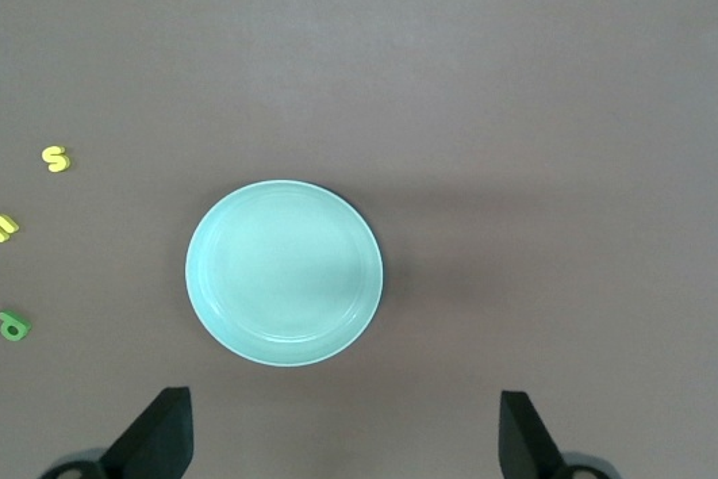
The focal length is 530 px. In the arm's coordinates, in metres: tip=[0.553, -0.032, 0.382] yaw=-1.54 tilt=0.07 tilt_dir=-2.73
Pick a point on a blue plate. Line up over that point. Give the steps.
Blue plate: pixel (284, 261)
Spot straight below the gripper: (361, 203)
Gap right in the image ≈ -0.082 m
Gap up in the image ≈ -0.060 m
Image right, in the arm's axes = (cos(yaw), sin(yaw)) = (cos(-1.54), sin(-1.54)) = (0.031, -1.000)
Image up, in the arm's axes = (-sin(yaw), cos(yaw)) = (1.000, 0.031)
Move = gap right × image right + gap up × image up = -0.082 × (0.031, -1.000) + (-0.060) × (1.000, 0.031) = (-0.063, 0.080) m
New position = tip + move = (0.553, -0.032) + (-0.063, 0.080) = (0.490, 0.048) m
Length of the move = √((-0.063)² + 0.080²) = 0.102 m
Lined up before moving (within 0.02 m)? 0.102 ≥ 0.02, so no
